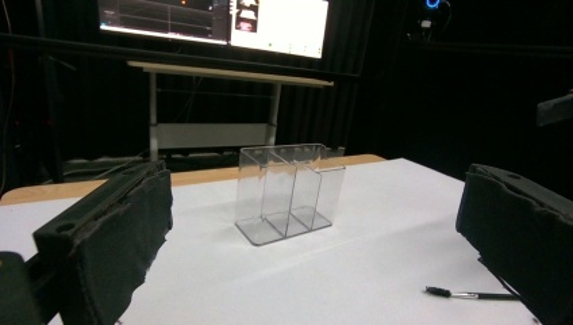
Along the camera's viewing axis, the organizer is 34.0 cm out.
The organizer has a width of 13.3 cm.
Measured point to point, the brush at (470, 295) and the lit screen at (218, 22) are 164.2 cm apart.
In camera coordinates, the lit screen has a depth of 156.7 cm.
